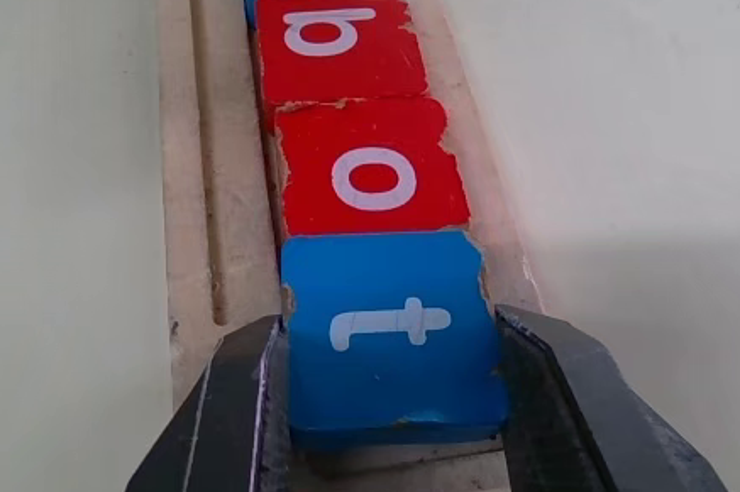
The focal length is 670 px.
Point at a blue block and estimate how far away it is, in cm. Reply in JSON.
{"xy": [393, 337], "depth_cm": 9.4}
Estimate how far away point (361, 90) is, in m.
0.115
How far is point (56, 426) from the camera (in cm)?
10.4
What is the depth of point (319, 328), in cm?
9.4
